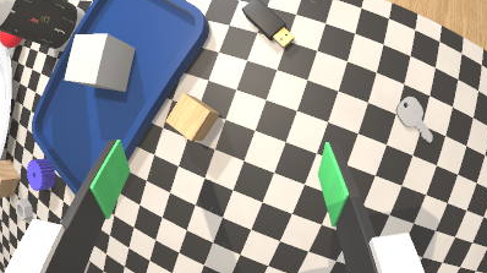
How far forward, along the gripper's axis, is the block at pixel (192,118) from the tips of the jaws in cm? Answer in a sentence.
That'd be 6.4 centimeters.
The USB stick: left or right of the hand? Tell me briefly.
Right.
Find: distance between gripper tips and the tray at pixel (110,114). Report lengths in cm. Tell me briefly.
approx 15.6 centimeters
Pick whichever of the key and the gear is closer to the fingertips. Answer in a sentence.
The key, it's closer.
